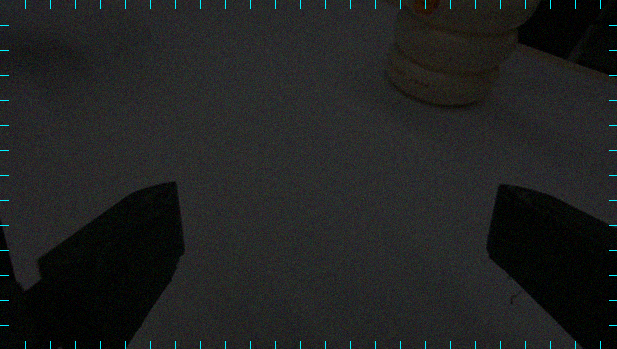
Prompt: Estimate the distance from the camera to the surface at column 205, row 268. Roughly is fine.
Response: roughly 0.16 meters

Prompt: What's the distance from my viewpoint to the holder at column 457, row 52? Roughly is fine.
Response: roughly 0.24 meters

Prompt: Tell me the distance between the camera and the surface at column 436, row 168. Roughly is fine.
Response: roughly 0.23 meters

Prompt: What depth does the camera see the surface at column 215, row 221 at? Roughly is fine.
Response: roughly 0.19 meters

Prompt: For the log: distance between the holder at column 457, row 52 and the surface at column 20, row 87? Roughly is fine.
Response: roughly 0.37 meters

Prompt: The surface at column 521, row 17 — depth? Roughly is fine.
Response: roughly 0.23 meters

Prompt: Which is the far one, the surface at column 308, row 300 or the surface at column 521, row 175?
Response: the surface at column 521, row 175

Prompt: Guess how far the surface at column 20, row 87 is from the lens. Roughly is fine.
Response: roughly 0.27 meters

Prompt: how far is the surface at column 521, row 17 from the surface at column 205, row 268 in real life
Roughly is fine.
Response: roughly 0.27 meters

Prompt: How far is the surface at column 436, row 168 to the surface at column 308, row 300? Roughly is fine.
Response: roughly 0.13 meters

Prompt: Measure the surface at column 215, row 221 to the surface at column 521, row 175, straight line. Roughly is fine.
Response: roughly 0.21 meters

